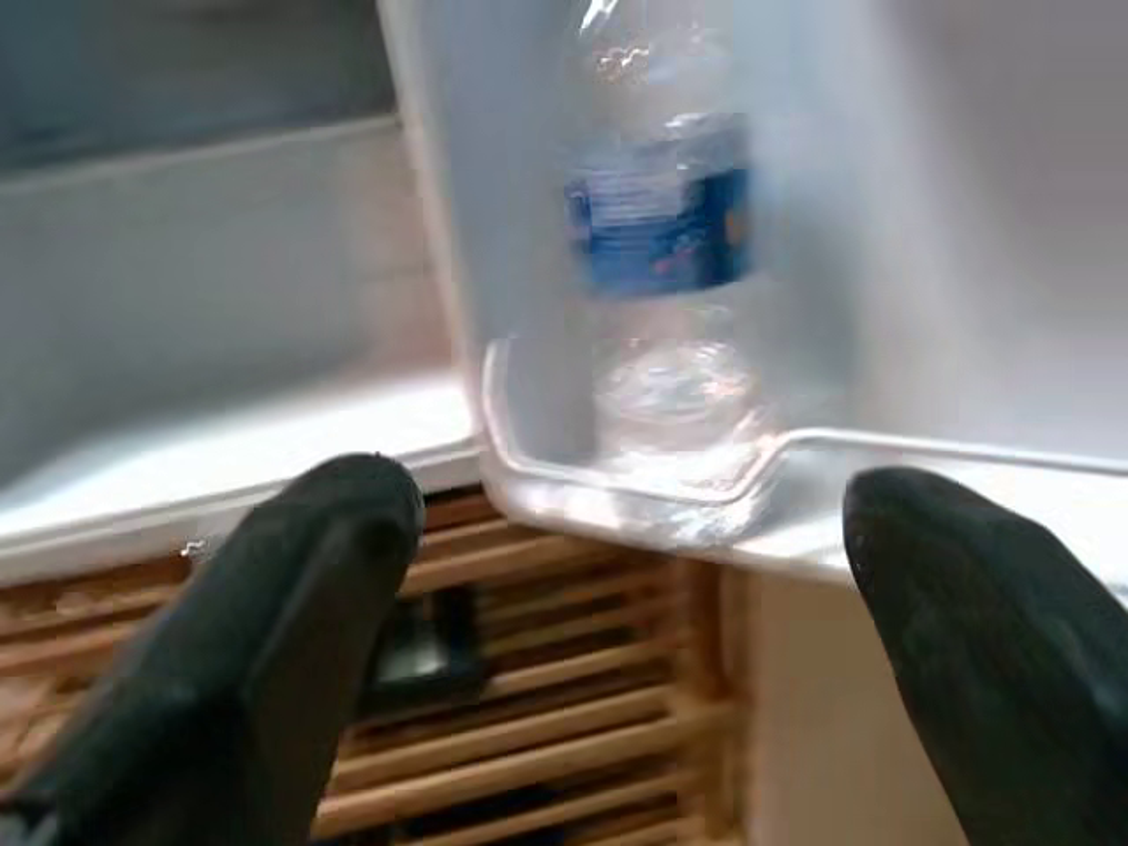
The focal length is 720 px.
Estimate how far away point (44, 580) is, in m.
0.45
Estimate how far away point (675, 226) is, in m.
0.23
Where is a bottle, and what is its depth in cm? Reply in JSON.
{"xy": [660, 171], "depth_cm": 22.5}
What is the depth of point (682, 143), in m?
0.23
